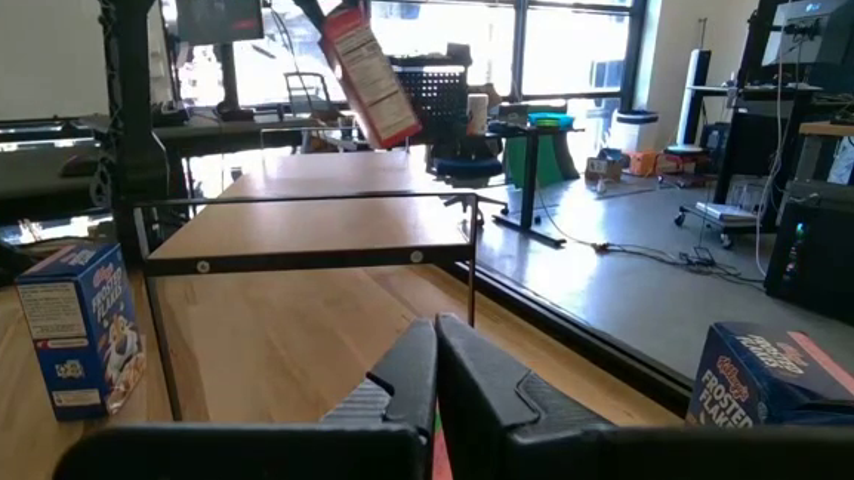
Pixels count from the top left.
Should the camera swing right or left to bring the box at <76, 294> toward the centre of the view? Answer: left
Where would you grab the box at <76, 294>, its right or left side, to pull it in toward the middle of the image? Answer: right
